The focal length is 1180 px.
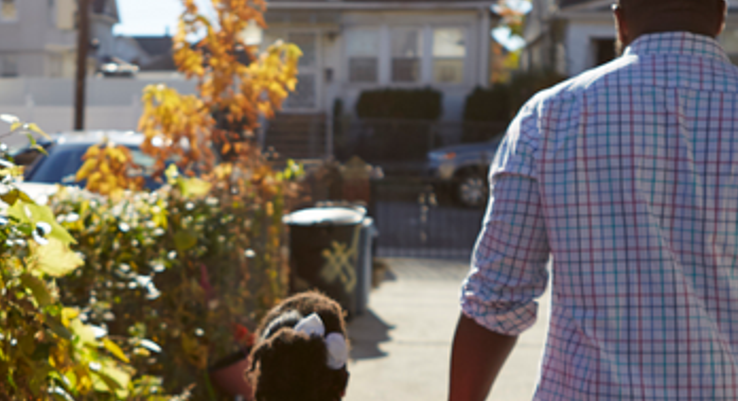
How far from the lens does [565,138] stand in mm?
2336

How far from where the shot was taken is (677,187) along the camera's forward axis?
7.38ft

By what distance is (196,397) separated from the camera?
499 cm

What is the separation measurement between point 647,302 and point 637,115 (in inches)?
14.1

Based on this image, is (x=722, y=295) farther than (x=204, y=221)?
No

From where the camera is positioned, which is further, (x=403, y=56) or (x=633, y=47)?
(x=403, y=56)

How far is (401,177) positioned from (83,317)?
820 inches

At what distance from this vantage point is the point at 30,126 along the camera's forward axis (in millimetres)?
2612

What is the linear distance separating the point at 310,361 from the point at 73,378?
0.58m

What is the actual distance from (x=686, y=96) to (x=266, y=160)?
622 centimetres

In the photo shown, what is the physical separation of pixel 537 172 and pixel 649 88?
0.27m

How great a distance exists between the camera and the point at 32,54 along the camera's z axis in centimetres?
3984

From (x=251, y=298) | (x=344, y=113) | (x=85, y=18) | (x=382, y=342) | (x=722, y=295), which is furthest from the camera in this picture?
(x=344, y=113)

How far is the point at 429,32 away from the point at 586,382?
2781 cm

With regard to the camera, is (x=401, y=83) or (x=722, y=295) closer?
(x=722, y=295)

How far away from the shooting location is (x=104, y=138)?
6637 mm

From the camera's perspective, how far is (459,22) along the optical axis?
97.2 ft

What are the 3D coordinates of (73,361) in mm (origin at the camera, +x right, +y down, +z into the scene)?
(-662, 361, 2603)

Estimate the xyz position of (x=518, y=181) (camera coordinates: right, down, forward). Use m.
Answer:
(0.30, -0.04, 2.42)

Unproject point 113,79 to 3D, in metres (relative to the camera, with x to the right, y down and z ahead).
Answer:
(-7.71, -3.64, 35.43)

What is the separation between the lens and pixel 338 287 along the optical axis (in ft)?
33.7

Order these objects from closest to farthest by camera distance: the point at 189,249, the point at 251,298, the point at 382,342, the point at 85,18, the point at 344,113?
the point at 189,249 → the point at 251,298 → the point at 382,342 → the point at 85,18 → the point at 344,113

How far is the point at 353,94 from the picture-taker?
97.5 ft
